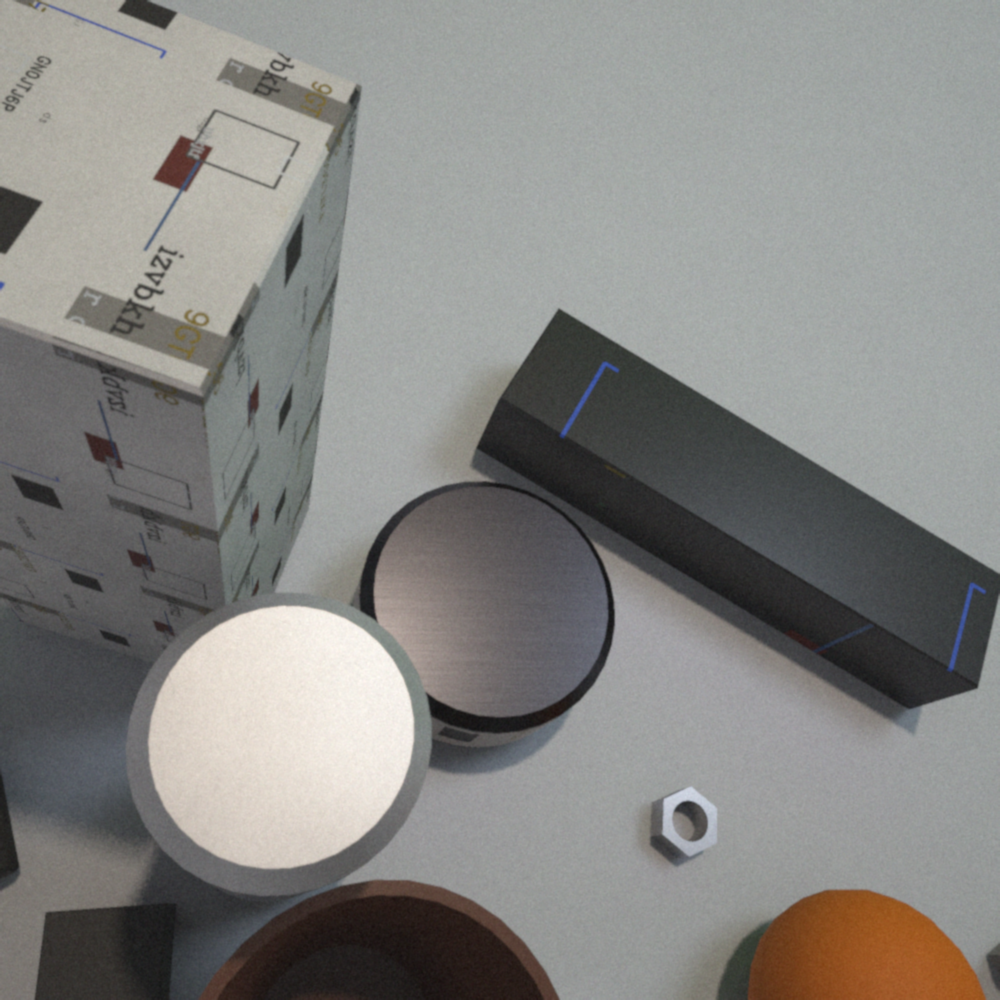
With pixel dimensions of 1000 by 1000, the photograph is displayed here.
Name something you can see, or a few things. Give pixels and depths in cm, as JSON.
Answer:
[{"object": "can", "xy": [491, 608], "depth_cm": 27.8}]

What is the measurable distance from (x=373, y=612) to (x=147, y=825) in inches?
4.98

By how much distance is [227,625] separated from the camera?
15.8cm

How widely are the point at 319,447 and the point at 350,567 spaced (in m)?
0.048

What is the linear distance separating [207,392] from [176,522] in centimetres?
5.1

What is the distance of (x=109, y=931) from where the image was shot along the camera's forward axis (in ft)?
0.731

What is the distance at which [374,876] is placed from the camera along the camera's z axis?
10.62 inches

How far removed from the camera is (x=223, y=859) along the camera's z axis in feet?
0.467

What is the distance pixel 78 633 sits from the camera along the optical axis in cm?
26.9

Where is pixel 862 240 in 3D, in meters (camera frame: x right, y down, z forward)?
(0.186, -0.133, 0.448)

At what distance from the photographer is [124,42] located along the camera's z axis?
0.143 metres

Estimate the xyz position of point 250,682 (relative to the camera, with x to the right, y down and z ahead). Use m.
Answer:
(-0.044, 0.032, 0.155)

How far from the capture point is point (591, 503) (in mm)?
332

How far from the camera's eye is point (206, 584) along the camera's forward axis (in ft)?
0.636

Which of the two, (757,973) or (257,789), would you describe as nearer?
(257,789)

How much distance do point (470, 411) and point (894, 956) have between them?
227mm

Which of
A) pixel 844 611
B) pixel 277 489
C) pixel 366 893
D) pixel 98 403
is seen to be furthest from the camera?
pixel 844 611

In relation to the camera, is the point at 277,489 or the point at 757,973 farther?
the point at 757,973
